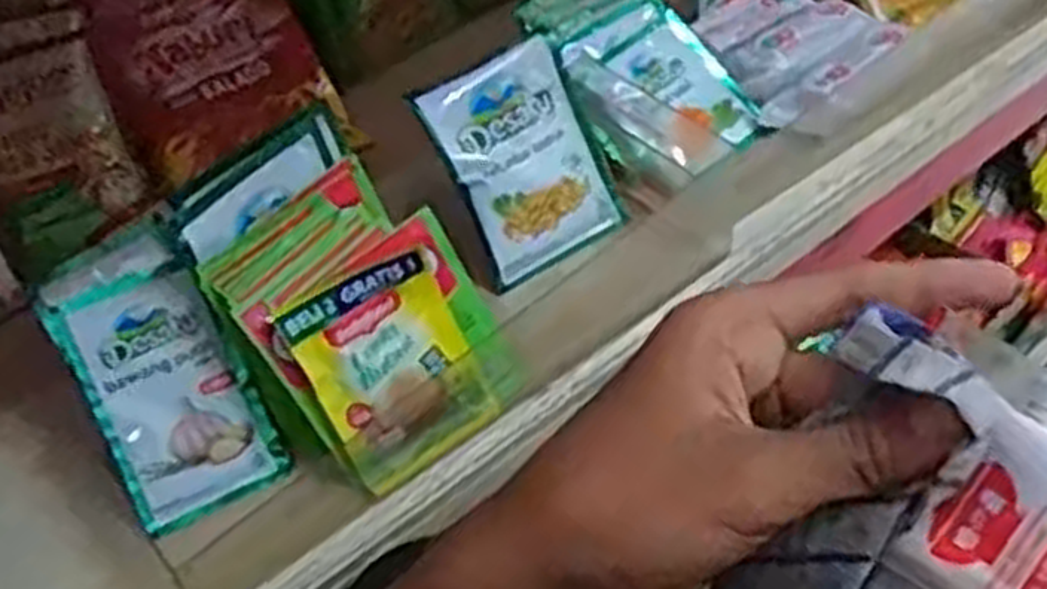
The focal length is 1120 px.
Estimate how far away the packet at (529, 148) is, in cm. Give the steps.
Edge pixels: (476, 66), (567, 255)
True size ≈ 10.5 cm
Size in pixels = sqrt((567 - 476)^2 + (255 - 66)^2) = 210 px
Depth = focal length * true size / size in pixels = 1120 * 10.5 / 210 = 56.0 cm
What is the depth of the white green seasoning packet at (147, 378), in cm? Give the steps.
Edge pixels: (94, 247), (224, 504)
True size ≈ 12.4 cm
Size in pixels = sqrt((224 - 94)^2 + (504 - 247)^2) = 288 px
Depth = focal length * true size / size in pixels = 1120 * 12.4 / 288 = 48.2 cm
